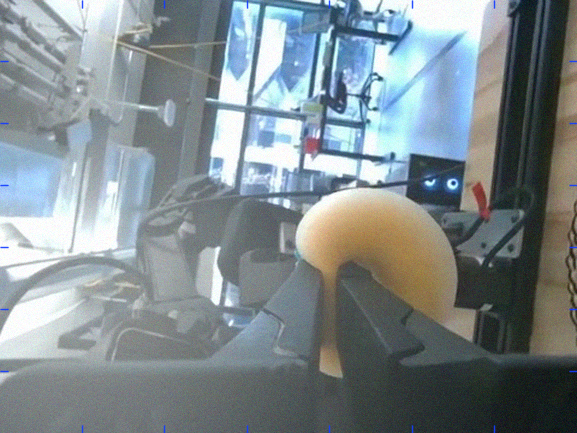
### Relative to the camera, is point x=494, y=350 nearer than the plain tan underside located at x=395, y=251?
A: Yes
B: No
B

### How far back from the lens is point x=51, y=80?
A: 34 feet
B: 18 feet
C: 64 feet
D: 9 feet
D

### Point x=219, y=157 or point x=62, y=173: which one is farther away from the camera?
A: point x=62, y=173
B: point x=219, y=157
B

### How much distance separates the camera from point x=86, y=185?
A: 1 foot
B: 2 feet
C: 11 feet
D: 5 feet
C

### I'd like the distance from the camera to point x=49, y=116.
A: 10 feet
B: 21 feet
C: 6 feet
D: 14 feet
A

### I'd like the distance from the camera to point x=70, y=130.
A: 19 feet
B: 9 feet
B

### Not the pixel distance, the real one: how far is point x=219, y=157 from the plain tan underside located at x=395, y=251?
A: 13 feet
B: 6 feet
A

